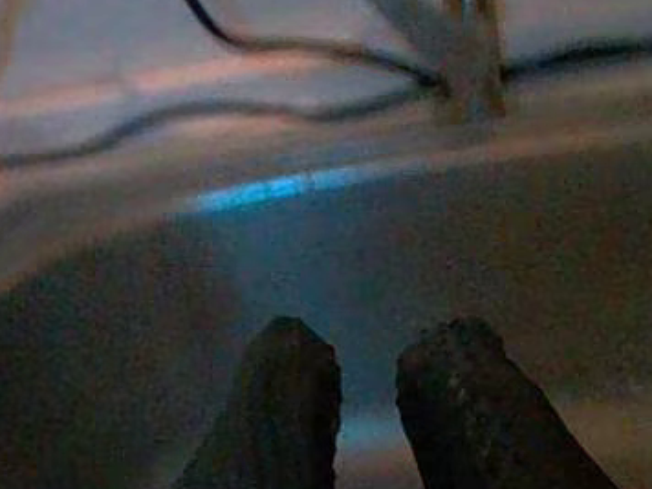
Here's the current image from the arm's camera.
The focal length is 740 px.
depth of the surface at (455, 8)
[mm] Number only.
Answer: 379
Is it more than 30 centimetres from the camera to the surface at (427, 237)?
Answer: Yes.
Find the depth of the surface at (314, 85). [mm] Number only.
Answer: 434
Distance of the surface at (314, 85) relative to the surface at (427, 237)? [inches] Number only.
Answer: 4.8
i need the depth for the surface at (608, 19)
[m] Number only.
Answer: 0.422
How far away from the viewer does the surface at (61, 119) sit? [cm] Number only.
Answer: 46.8
